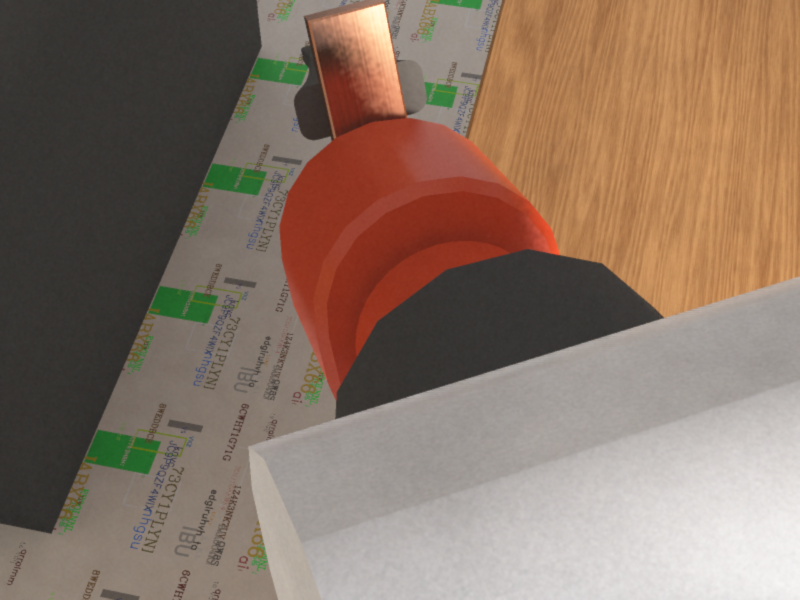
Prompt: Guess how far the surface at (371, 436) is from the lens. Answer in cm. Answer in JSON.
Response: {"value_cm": 18.4}

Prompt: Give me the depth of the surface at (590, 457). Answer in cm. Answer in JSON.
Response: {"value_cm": 17.3}

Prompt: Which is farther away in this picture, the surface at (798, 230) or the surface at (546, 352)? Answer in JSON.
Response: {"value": "surface at (798, 230)"}

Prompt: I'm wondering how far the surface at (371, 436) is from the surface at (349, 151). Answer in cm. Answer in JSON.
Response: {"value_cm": 14.2}

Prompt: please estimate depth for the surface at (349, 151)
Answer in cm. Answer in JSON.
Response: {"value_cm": 31.5}

